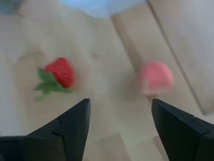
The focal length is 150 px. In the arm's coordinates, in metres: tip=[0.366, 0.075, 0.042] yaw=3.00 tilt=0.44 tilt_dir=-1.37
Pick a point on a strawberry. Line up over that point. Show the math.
Strawberry: at (59, 72)
Spot straight below the gripper: (128, 100)
Offset right in the image ≈ -0.067 m
Offset up in the image ≈ 0.028 m
Image right, in the arm's axes = (cos(yaw), sin(yaw)) = (cos(3.00), sin(3.00)) = (-0.990, 0.141)
Image up, in the arm's axes = (-sin(yaw), cos(yaw)) = (-0.141, -0.990)
Move = offset right × image right + offset up × image up = -0.067 × (-0.990, 0.141) + 0.028 × (-0.141, -0.990) = (0.062, -0.037) m
Target = tip + move = (0.366, 0.075) + (0.062, -0.037) = (0.428, 0.038) m
Length of the move = √(0.062² + (-0.037)²) = 0.072 m
Lined up already (within 0.02 m)? 0.072 ≥ 0.02, so no
